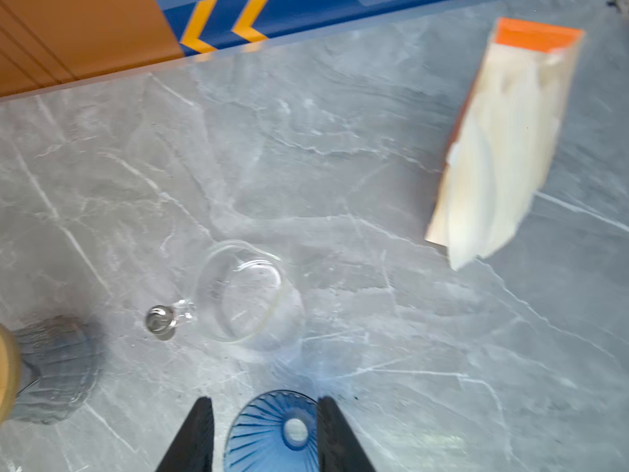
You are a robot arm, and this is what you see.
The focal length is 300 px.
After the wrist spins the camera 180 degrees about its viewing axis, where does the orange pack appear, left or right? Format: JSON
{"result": "left"}

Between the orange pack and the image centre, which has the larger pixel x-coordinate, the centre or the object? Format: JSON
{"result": "the object"}

